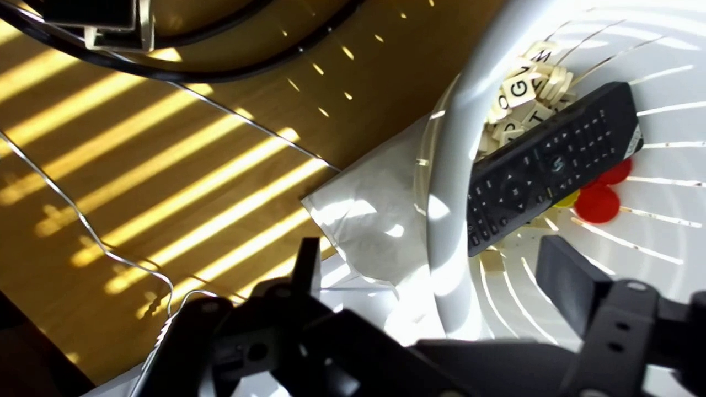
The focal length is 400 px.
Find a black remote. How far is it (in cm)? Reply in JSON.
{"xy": [587, 138], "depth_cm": 27.9}
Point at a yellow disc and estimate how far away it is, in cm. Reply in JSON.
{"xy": [567, 203], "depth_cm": 31.5}
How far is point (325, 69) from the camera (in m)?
0.285
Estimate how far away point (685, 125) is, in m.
0.271
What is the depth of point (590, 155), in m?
0.284
